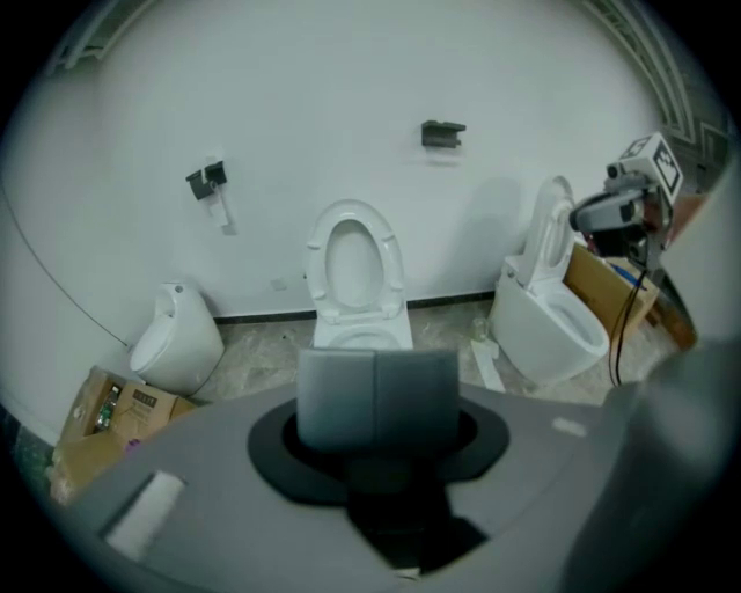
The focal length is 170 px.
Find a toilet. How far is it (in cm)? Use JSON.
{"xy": [353, 271], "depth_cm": 64.8}
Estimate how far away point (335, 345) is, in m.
0.65
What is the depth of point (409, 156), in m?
0.65
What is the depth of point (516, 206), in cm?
78.6
